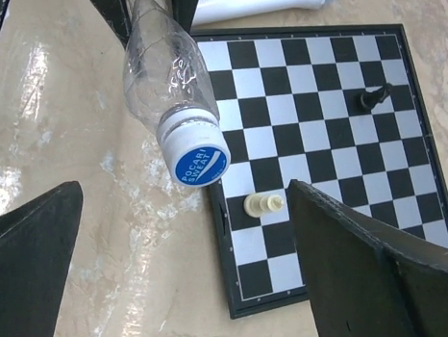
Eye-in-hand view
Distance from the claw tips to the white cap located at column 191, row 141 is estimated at 1.0 in.
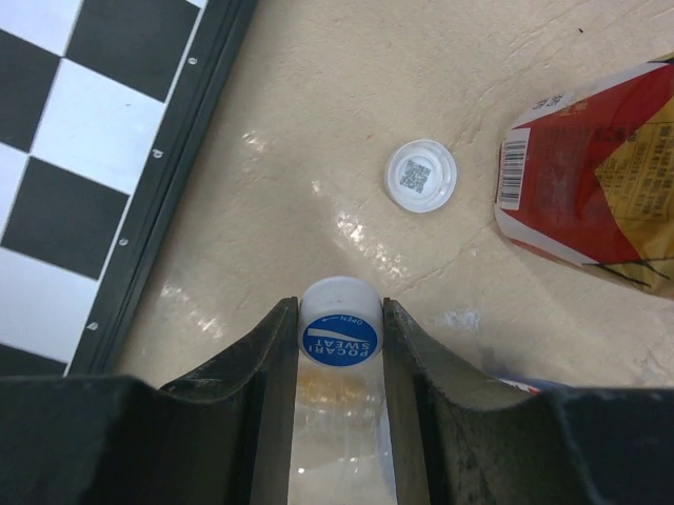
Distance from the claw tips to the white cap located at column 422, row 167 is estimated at 2.8 in.
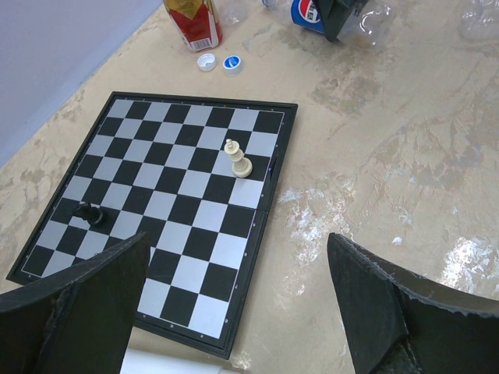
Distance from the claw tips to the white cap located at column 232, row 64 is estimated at 15.8 in.
